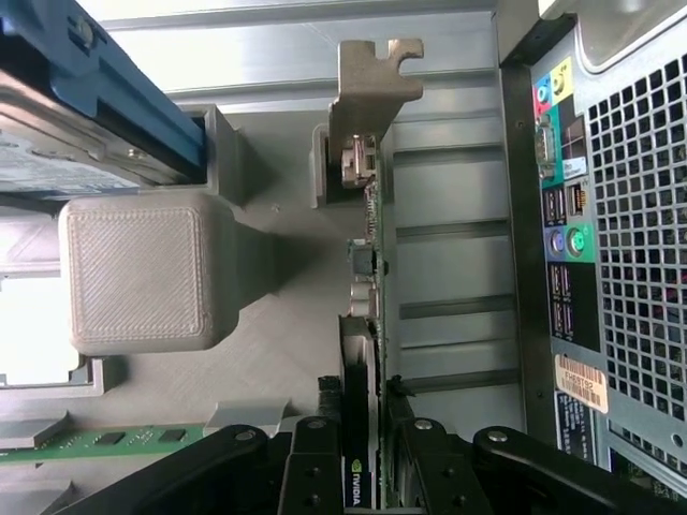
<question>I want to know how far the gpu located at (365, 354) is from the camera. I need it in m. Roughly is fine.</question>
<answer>0.14m</answer>
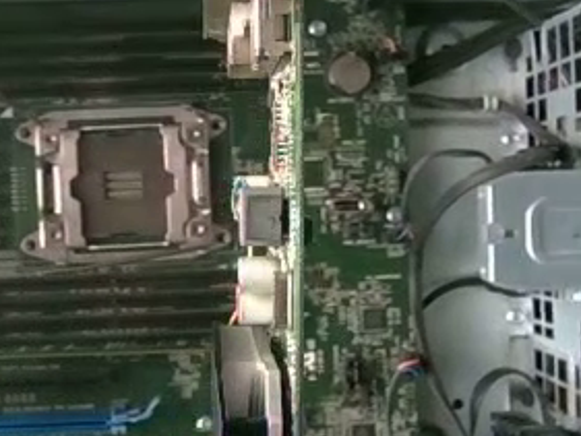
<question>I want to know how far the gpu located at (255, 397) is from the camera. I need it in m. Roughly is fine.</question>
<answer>0.14m</answer>
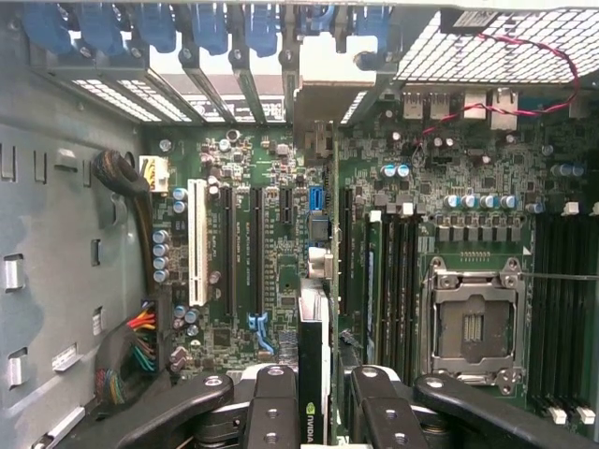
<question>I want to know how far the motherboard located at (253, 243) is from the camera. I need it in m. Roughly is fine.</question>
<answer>0.26m</answer>
